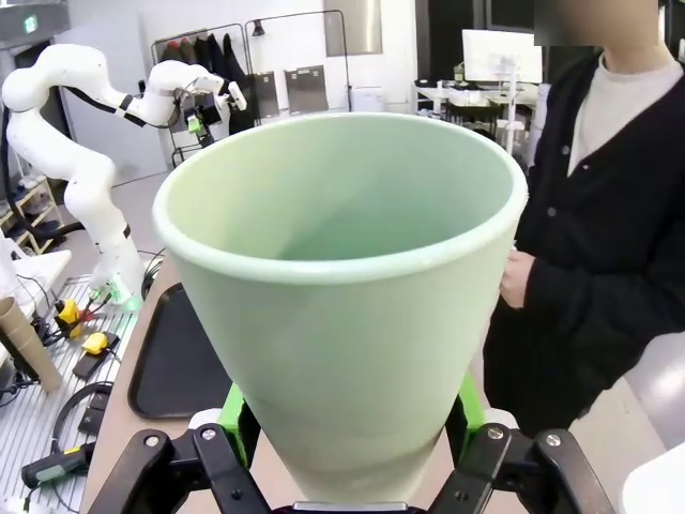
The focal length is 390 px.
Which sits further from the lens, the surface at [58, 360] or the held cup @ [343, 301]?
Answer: The surface at [58, 360].
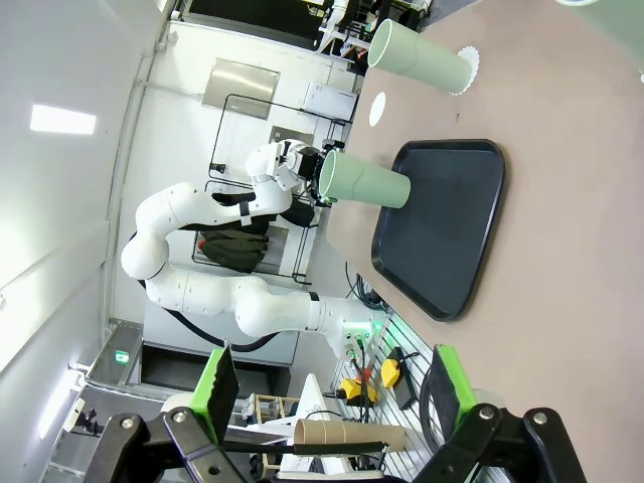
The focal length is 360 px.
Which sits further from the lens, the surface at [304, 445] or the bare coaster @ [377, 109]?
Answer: The bare coaster @ [377, 109].
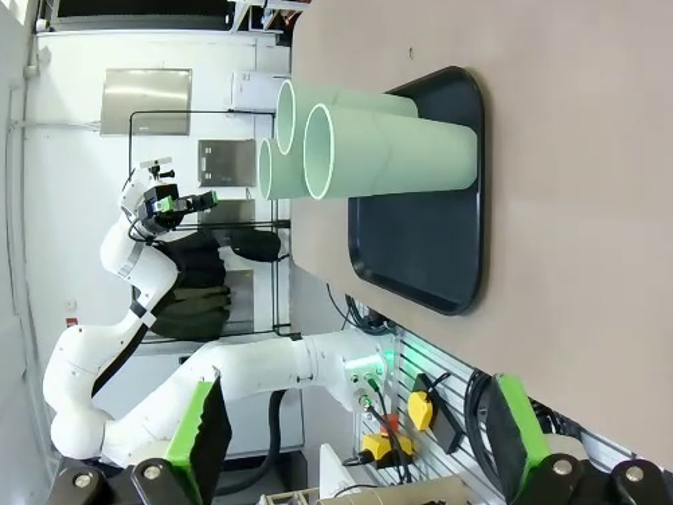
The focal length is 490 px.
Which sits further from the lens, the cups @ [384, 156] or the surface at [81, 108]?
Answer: The surface at [81, 108].
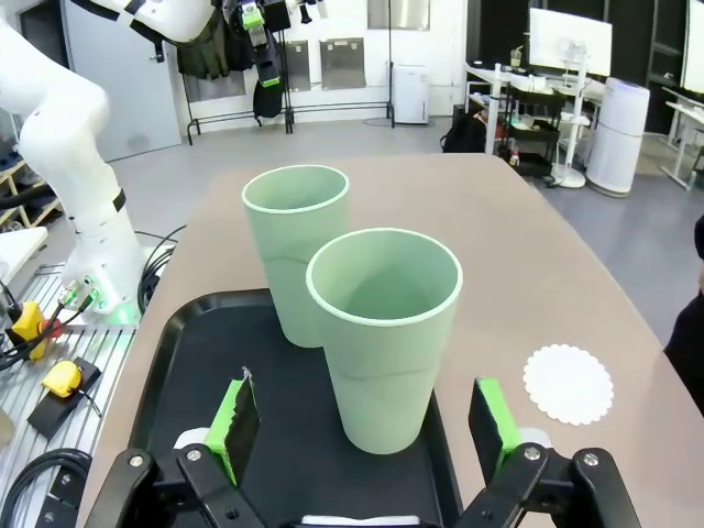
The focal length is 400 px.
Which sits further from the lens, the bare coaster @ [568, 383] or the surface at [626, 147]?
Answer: The surface at [626, 147].
